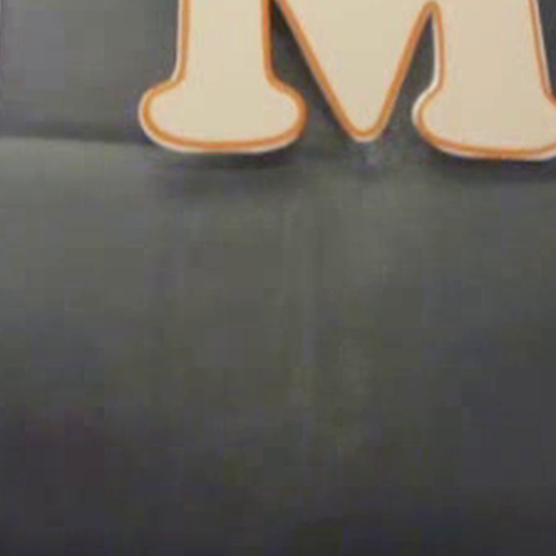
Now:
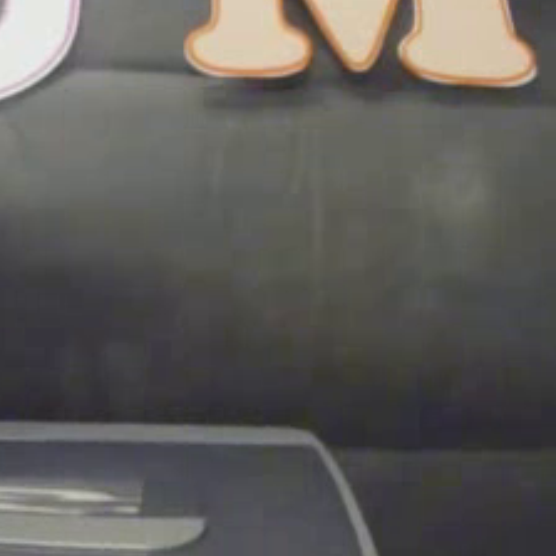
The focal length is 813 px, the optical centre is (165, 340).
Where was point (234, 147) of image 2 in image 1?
[200, 248]
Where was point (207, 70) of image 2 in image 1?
[168, 142]
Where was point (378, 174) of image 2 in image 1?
[380, 282]
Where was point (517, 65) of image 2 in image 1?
[550, 132]
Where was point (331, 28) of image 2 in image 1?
[330, 83]
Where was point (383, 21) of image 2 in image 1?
[396, 73]
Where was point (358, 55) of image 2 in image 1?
[364, 120]
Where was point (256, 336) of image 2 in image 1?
[224, 490]
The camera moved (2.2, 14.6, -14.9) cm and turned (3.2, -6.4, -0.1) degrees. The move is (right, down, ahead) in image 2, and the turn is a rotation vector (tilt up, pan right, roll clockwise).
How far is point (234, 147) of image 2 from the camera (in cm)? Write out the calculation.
Match in image 1: (200, 248)
Lens distortion: too large to triangulate
Estimated depth ≈ 65.7 cm
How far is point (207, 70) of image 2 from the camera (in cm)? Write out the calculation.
Match in image 1: (168, 142)
Lens distortion: too large to triangulate
Estimated depth ≈ 65.4 cm
